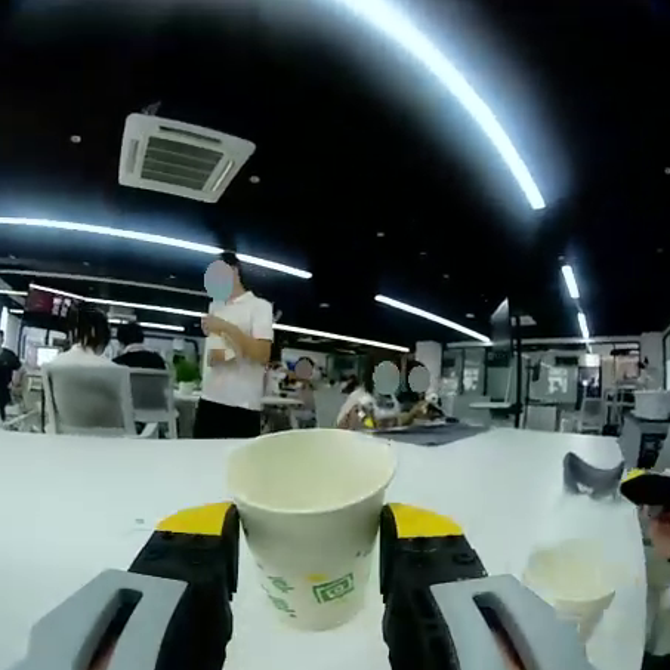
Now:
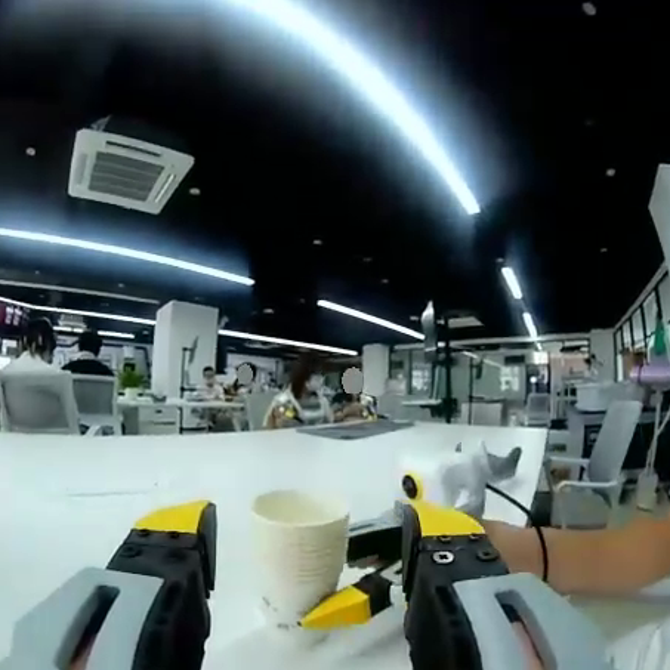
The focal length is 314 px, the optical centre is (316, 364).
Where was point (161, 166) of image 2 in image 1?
[220, 153]
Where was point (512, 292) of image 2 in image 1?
[569, 291]
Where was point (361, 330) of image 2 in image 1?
[416, 327]
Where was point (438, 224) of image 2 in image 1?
[499, 219]
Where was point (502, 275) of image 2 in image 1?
[561, 274]
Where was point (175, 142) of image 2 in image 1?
[234, 128]
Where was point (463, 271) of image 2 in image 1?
[522, 268]
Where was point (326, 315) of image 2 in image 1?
[382, 311]
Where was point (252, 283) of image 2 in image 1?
[309, 276]
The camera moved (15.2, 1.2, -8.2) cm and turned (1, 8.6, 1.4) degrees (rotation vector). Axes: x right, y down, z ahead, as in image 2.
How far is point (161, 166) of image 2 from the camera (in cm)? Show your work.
Same point in image 1: (220, 153)
Lens distortion: too large to triangulate
Depth by eye ≈ 172.3 cm
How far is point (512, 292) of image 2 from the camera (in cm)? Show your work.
Same point in image 1: (569, 291)
Lens distortion: too large to triangulate
Depth by eye ≈ 416.9 cm
